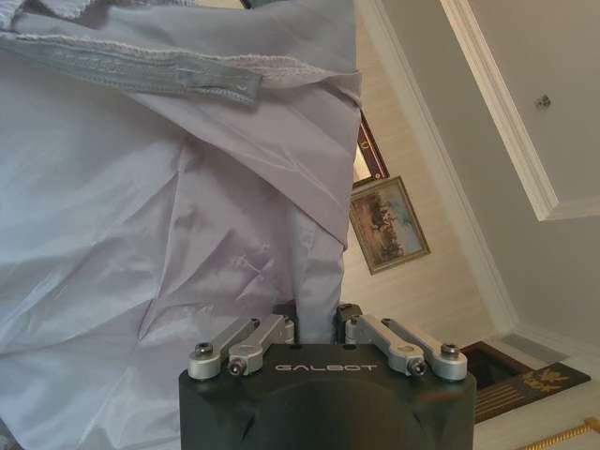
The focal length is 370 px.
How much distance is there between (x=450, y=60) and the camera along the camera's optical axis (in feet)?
9.539

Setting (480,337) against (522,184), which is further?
(480,337)

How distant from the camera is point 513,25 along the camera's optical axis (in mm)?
2294

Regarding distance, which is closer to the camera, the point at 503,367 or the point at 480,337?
the point at 503,367

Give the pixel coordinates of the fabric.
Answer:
[140,187]

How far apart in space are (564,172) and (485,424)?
66.52 inches

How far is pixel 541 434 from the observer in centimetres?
201.3

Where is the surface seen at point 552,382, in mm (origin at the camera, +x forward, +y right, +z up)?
(2387, 1691, -1021)

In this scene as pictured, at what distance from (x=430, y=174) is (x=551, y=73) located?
155.0 centimetres

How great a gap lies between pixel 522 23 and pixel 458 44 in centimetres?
52.7

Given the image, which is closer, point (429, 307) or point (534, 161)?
point (534, 161)

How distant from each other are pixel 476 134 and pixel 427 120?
77.1 cm

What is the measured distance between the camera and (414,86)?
3662 mm

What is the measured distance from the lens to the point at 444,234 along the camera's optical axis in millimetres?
3599

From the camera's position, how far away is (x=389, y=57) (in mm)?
3721

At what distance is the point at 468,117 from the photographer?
2991mm

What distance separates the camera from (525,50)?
227.9 centimetres

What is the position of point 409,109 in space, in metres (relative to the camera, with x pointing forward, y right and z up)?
(3.687, 1.149, 1.195)
